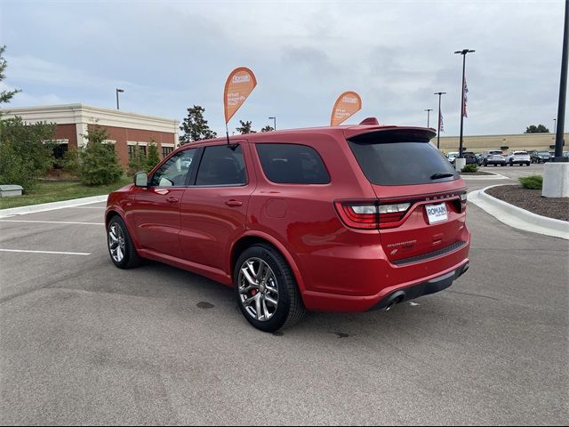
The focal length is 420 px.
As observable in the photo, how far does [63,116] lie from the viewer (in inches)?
1155

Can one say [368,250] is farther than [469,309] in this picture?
No

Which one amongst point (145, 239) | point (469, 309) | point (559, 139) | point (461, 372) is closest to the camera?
point (461, 372)

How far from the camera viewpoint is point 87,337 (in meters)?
3.68

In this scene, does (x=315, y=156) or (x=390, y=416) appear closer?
(x=390, y=416)

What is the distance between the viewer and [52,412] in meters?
2.62

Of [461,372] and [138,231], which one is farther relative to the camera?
[138,231]

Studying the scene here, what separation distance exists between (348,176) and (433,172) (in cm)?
95

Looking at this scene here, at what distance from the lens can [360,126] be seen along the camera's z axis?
359 centimetres

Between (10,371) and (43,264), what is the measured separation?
11.6 feet

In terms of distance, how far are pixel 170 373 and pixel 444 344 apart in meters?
2.22

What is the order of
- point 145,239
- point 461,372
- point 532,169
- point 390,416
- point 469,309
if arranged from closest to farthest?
point 390,416 → point 461,372 → point 469,309 → point 145,239 → point 532,169

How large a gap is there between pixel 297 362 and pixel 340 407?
63cm

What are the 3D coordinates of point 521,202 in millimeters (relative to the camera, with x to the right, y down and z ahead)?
(6407, -301, 11312)

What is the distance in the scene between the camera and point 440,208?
359 centimetres

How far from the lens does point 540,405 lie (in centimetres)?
265

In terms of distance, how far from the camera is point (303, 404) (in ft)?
8.79

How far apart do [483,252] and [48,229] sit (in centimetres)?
906

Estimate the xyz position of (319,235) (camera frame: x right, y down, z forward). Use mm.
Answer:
(274, 170, 3264)

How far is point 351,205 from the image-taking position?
3141 mm

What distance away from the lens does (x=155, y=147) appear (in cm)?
3072

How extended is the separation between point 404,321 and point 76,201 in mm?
14821

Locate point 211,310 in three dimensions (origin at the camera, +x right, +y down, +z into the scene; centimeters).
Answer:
(-75, 100, 430)
